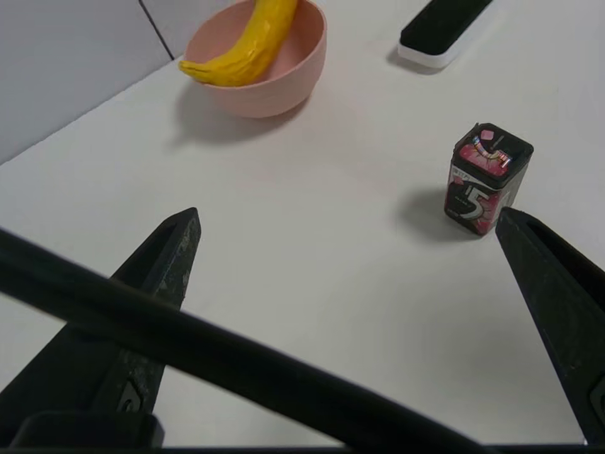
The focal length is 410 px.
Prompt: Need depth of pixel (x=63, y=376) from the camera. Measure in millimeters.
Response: 68 mm

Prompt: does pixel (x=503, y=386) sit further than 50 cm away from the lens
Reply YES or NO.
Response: NO

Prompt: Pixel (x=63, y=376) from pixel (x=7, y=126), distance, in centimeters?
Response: 53.5 cm

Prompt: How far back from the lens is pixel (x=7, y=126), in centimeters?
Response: 48.3 cm

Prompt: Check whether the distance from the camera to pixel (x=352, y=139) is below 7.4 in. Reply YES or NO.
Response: NO

